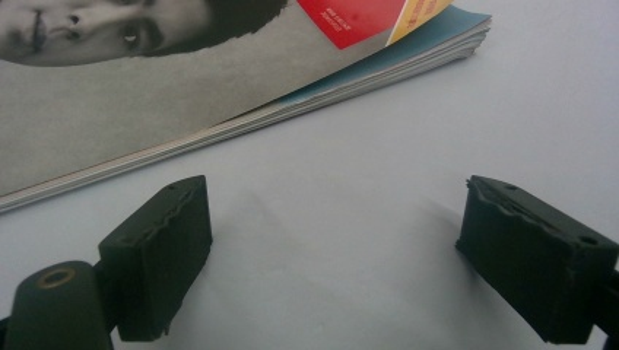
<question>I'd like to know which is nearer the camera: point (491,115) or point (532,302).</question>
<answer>point (532,302)</answer>
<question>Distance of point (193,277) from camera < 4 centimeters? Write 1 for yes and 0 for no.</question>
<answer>0</answer>
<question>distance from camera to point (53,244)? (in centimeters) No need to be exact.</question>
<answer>10</answer>
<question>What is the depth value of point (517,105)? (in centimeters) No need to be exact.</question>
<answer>13</answer>
